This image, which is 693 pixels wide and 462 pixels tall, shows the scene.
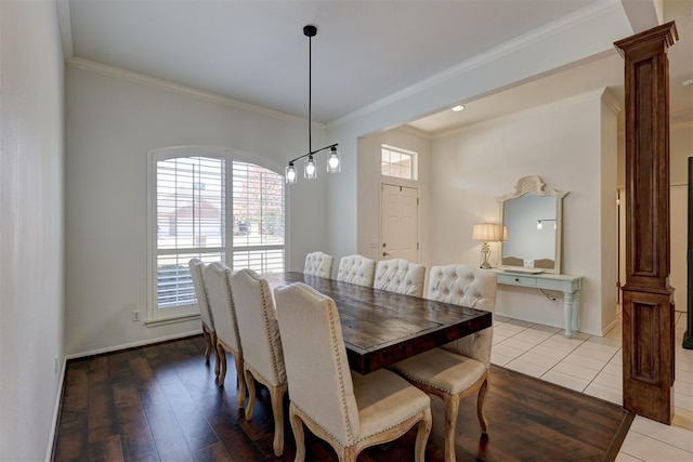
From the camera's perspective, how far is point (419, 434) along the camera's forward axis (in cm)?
172

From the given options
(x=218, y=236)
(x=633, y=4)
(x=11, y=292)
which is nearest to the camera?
(x=11, y=292)

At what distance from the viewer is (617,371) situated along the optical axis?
9.82ft

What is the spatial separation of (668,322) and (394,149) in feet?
13.0

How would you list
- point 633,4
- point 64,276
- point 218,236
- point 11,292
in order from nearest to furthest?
point 11,292, point 633,4, point 64,276, point 218,236

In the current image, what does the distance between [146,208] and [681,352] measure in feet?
19.6

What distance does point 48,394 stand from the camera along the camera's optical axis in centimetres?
192

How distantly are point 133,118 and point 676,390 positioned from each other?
18.6 feet

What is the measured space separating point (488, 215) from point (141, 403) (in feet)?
15.7

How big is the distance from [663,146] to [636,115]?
0.94ft

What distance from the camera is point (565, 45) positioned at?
2.64 m

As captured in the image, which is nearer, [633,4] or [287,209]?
[633,4]

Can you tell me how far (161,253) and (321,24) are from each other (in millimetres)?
2909

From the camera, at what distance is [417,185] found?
18.6 ft

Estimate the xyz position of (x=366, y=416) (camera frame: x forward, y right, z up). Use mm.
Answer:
(1519, 92, -854)

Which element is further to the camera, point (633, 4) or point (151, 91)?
point (151, 91)

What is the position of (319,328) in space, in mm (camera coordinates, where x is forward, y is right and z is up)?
(1405, -113, -416)

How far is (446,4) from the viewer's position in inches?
97.4

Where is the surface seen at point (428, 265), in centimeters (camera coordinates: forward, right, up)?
(595, 148, -63)

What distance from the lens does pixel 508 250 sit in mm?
4805

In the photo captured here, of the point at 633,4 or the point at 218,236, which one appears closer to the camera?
the point at 633,4

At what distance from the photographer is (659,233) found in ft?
7.37

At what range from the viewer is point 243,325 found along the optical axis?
216 cm
